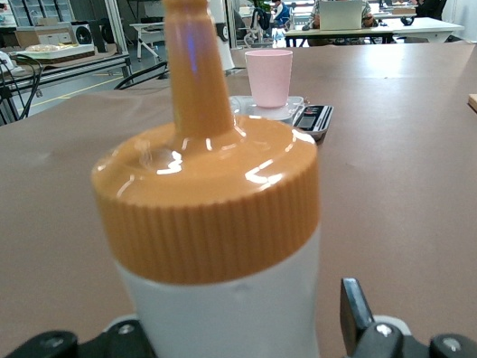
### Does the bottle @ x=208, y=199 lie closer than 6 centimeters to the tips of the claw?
Nope

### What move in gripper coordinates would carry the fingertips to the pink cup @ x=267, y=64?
2.1 centimeters left, 16.8 centimeters up, 38.3 centimeters forward

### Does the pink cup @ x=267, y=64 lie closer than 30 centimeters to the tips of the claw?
Nope

